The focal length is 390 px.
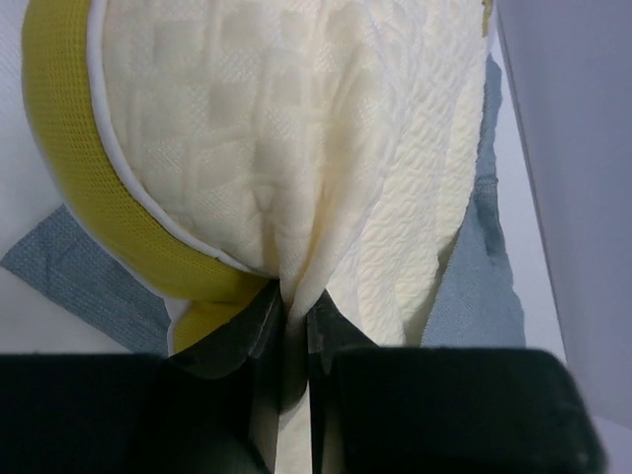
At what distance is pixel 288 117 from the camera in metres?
0.105

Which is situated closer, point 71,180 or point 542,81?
point 71,180

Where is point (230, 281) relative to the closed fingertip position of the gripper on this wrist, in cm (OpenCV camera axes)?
(-2.3, -0.8, -2.3)

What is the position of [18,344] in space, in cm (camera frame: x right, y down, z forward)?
(-18.1, 5.3, 22.7)

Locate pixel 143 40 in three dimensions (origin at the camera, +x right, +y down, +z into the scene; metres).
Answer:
(-0.042, -0.052, 0.091)

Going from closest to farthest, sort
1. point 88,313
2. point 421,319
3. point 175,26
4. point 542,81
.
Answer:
1. point 175,26
2. point 88,313
3. point 421,319
4. point 542,81

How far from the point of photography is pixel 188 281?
12.3cm

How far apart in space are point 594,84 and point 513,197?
163mm

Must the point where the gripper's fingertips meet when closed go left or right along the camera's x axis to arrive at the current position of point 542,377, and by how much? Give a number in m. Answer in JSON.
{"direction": "right", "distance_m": 0.024}

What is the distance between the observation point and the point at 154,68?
0.305 feet

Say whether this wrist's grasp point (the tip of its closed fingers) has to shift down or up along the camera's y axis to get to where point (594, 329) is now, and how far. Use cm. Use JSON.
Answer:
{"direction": "down", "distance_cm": 11.5}

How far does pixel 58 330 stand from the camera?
9.41 inches

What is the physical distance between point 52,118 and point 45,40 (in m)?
0.018

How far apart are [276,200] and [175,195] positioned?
0.091 feet

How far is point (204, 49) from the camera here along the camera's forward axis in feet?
0.309

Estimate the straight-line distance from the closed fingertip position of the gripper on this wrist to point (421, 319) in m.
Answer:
0.217

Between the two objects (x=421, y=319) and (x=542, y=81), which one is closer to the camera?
(x=421, y=319)

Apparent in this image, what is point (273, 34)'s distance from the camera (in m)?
0.101

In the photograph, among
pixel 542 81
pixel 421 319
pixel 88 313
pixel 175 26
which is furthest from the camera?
pixel 542 81

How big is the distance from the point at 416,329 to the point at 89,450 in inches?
12.99

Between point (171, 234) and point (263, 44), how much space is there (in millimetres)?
59

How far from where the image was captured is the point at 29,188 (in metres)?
0.216

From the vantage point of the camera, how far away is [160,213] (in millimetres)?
105

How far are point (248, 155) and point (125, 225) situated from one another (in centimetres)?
4.1

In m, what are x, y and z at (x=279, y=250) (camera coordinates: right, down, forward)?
(-0.011, -0.001, 0.115)

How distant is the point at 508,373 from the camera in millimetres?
31

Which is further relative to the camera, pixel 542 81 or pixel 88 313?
pixel 542 81
